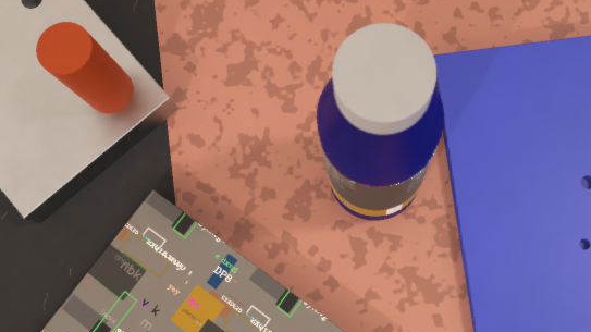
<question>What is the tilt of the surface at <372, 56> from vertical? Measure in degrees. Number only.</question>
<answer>90</answer>
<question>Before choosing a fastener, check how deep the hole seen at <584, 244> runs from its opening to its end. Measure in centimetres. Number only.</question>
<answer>0.4</answer>
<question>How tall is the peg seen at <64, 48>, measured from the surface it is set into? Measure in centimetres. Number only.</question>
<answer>5.3</answer>
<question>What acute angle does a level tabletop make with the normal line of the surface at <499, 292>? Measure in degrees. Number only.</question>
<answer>90</answer>
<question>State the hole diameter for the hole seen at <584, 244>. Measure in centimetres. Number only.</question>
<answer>0.5</answer>
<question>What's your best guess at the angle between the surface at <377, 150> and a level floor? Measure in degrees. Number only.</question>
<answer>72</answer>
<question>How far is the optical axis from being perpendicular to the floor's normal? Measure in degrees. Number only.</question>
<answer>76</answer>
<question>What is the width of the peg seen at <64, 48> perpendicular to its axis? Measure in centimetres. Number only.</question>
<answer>2.3</answer>
